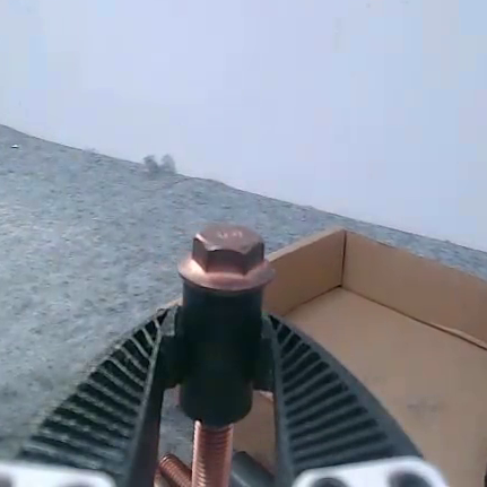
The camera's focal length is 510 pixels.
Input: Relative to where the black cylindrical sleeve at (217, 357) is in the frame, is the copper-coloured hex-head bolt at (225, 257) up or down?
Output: up
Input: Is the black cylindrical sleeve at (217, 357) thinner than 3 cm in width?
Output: Yes
